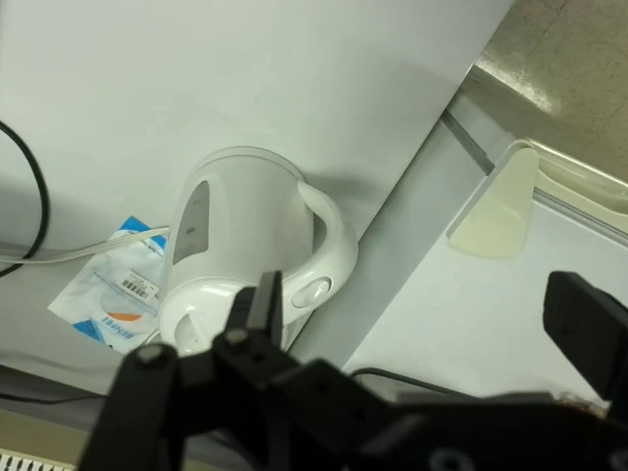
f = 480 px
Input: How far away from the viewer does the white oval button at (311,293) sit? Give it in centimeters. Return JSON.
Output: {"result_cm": 39}
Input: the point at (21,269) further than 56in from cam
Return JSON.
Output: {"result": false}
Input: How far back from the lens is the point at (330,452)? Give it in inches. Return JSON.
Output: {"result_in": 3}
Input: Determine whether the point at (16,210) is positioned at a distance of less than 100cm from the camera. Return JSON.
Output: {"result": true}
